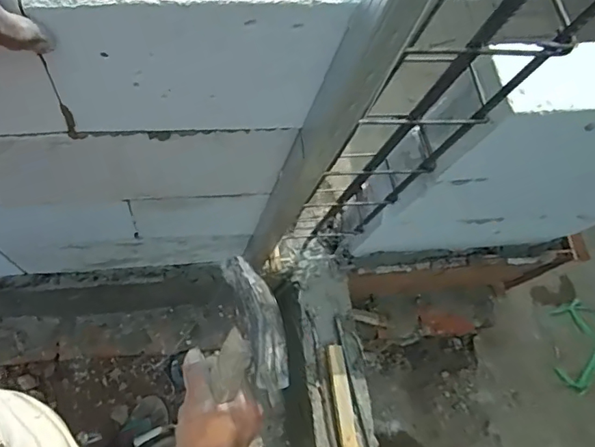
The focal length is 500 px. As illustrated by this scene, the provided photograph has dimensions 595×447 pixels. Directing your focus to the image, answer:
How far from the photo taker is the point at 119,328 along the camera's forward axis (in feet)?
4.357

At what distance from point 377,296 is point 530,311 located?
622mm

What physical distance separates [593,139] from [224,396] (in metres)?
0.593

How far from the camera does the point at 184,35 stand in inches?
15.42

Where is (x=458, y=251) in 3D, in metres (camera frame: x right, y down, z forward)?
(0.364, 0.062, 1.262)

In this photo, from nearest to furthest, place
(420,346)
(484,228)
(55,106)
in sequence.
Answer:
(55,106) → (484,228) → (420,346)

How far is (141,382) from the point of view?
1.345 metres

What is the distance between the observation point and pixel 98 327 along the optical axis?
1.322 m

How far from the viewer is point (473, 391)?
65.47 inches

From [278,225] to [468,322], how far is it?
3.056 feet

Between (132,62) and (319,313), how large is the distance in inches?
33.39

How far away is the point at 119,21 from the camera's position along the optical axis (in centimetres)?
36.3

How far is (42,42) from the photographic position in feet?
1.154

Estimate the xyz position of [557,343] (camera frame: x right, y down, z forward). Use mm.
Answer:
(791, 370, 1760)

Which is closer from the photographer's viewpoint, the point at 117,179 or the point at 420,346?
the point at 117,179

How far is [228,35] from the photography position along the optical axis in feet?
1.317

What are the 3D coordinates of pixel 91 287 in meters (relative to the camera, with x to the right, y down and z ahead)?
(-0.481, 0.149, 1.097)

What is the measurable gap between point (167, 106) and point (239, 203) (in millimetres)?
304

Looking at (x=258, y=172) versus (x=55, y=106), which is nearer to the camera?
(x=55, y=106)

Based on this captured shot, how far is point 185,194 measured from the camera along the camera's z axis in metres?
0.712

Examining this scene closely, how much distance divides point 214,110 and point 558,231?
37.82 inches

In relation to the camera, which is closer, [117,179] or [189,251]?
[117,179]

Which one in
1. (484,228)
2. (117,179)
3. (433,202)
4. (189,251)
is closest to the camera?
(117,179)
